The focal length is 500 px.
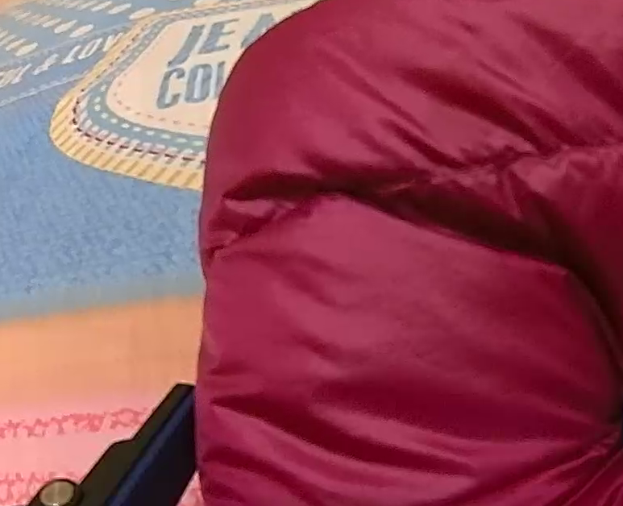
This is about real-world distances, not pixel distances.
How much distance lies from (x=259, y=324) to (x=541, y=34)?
82 millimetres

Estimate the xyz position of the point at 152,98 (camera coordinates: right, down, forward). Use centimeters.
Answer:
(-11.3, -10.4, 31.9)

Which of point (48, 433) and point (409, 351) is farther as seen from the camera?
point (48, 433)

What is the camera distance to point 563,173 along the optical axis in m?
0.09

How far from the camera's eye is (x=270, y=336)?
95mm

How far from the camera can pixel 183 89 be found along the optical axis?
32.3 centimetres

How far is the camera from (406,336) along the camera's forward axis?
87mm

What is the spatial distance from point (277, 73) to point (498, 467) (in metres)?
0.10

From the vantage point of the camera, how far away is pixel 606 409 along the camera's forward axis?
3.53 inches

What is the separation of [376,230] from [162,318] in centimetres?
11.9

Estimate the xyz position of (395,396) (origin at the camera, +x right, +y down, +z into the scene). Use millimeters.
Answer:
(14, 26, 85)

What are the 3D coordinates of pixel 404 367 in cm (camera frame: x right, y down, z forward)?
(1.6, 2.0, 8.5)

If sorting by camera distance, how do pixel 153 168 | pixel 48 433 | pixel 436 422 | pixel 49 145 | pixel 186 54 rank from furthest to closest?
pixel 186 54
pixel 49 145
pixel 153 168
pixel 48 433
pixel 436 422

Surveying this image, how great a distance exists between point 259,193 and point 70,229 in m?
0.17

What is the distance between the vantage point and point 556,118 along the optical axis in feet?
0.28

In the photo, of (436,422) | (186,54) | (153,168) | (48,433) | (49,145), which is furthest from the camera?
(186,54)

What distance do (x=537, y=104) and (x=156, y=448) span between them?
0.10 m

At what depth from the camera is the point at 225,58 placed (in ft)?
1.17

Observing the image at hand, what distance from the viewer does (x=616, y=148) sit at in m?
0.09

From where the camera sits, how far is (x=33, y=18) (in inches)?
23.33

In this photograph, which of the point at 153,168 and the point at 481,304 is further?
the point at 153,168

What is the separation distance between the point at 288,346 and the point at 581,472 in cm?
6.4

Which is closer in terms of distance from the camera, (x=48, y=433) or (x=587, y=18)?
(x=587, y=18)
